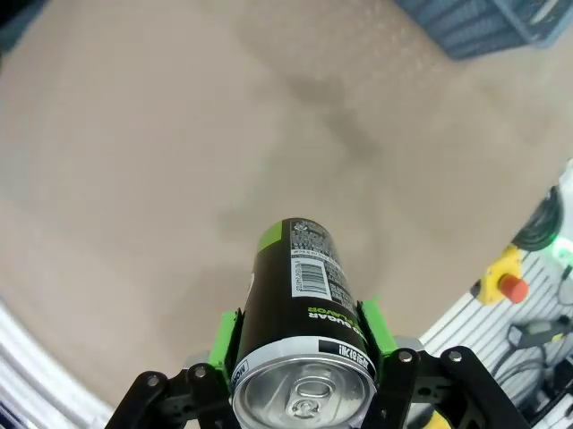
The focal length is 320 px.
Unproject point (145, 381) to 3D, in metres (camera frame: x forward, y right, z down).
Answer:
(0.091, -0.047, 0.053)

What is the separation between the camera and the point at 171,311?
0.32 m

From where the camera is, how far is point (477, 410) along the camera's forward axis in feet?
0.23

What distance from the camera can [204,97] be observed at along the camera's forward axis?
0.27 meters

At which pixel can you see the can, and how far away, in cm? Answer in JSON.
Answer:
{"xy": [300, 299], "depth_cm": 11.4}

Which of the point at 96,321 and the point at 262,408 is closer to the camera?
the point at 262,408

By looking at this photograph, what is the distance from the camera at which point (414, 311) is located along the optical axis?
1.069ft

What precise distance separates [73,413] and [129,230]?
32.9cm

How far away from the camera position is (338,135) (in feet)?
0.93

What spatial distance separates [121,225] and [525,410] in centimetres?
95.6

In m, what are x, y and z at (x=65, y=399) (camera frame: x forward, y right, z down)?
(0.338, -0.317, 0.258)

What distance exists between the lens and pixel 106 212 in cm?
28.9

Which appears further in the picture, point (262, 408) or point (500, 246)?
point (500, 246)

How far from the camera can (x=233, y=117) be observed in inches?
10.89

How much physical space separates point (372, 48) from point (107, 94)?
0.25 m

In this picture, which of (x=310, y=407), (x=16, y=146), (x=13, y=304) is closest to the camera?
(x=310, y=407)

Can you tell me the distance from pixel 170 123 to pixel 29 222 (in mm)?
207

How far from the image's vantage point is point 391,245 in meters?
0.31
